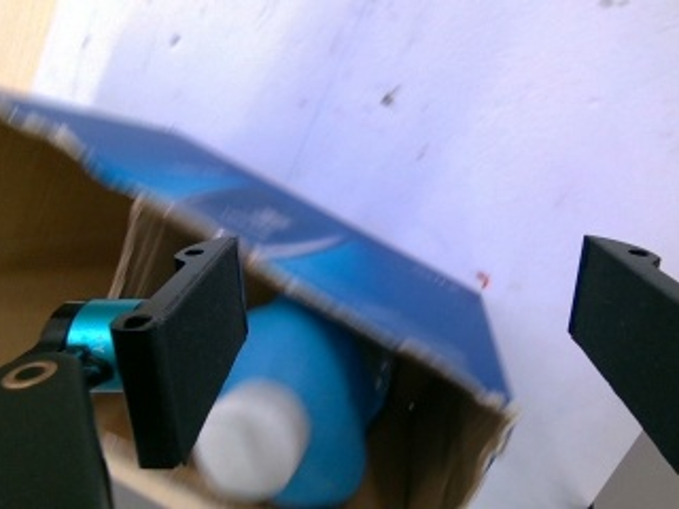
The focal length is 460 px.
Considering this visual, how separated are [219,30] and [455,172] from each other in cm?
18.7

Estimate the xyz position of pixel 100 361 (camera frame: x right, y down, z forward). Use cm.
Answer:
(-3.9, 1.7, 7.7)

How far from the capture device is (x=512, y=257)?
0.990ft

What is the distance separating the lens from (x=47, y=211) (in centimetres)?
26.9

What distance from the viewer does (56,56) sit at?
34.5cm

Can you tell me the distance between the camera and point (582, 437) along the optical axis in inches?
12.27

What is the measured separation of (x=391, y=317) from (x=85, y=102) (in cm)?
30.0

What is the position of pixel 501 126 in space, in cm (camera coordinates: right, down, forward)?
(10.5, -8.3, 29.0)

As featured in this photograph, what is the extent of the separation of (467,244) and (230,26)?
0.718 ft

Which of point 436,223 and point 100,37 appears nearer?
point 436,223

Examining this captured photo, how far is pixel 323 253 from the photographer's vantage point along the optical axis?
0.690 feet

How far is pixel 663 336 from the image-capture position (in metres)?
0.074

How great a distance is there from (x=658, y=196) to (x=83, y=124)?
1.061 ft

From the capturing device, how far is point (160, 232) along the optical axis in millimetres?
182

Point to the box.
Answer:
[238, 227]

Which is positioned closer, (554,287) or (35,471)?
(35,471)

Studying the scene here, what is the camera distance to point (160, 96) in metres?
0.334

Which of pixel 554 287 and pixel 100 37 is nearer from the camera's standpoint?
pixel 554 287
